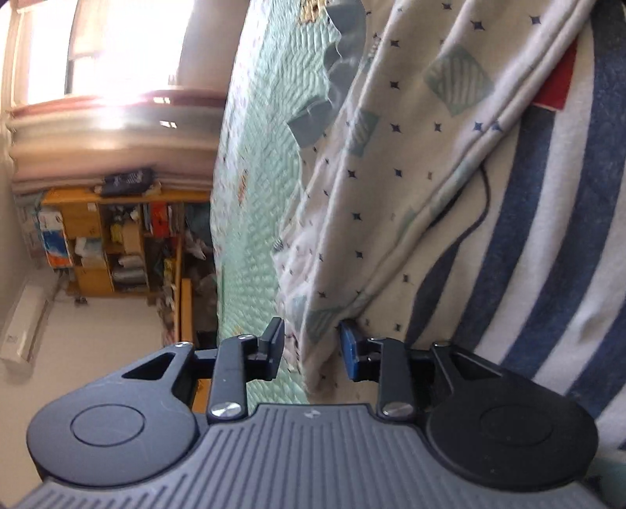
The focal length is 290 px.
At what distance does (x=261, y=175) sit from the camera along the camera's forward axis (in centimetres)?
45.2

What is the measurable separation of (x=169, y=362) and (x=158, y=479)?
0.048 meters

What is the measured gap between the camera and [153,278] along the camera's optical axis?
2221mm

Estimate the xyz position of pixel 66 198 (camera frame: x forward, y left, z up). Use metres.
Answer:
(1.589, 1.867, 0.424)

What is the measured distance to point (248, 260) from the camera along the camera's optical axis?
53.5cm

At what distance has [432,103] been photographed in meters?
0.093

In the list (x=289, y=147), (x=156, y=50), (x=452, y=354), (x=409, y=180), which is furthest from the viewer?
(x=156, y=50)

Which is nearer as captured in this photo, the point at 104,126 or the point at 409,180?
the point at 409,180

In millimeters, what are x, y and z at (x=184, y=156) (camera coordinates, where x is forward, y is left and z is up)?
(1949, 962, 731)

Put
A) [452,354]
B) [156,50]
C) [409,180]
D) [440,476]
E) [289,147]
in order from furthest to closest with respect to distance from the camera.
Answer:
[156,50] → [289,147] → [409,180] → [452,354] → [440,476]

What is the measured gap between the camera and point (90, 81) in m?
1.537

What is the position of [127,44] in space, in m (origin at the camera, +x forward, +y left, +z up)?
(1.518, 1.493, 1.688)

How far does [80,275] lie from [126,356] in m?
0.845

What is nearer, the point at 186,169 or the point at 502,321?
the point at 502,321

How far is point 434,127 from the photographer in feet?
0.316

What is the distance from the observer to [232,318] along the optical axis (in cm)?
73.5

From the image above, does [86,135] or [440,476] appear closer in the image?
[440,476]

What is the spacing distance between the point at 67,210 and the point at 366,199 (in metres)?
2.432

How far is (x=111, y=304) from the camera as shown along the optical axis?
83.52 inches

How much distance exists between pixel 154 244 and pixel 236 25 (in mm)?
1797

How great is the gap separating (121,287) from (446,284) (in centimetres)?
271.1

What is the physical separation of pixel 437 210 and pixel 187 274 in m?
2.226

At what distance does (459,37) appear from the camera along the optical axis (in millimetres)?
74
